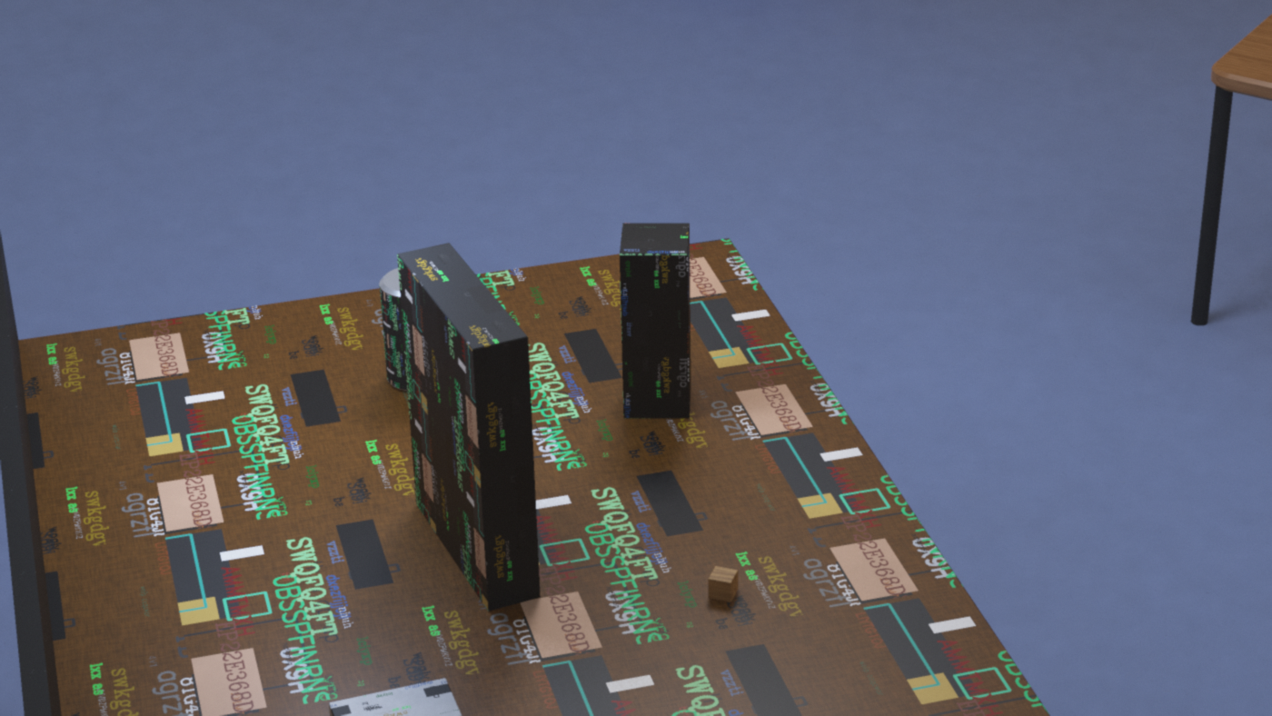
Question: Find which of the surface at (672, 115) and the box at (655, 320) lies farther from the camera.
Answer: the surface at (672, 115)

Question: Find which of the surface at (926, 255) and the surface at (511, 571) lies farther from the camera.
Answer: the surface at (926, 255)

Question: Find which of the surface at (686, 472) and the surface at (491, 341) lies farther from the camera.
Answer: the surface at (686, 472)

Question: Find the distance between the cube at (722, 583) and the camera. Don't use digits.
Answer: two hundred twenty-nine centimetres

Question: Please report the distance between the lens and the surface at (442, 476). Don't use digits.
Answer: two hundred thirty-four centimetres

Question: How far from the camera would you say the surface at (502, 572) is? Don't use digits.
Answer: two hundred twenty-eight centimetres

